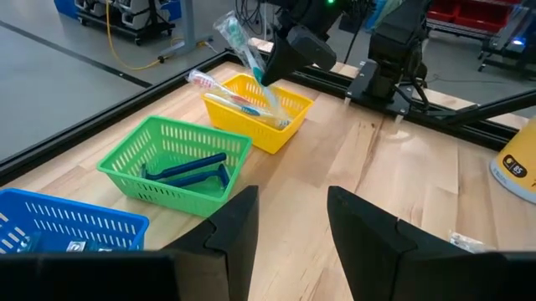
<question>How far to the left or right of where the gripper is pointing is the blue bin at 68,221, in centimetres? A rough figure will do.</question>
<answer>left by 21 cm</answer>
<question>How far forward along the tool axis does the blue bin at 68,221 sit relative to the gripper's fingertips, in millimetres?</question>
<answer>134 mm</answer>
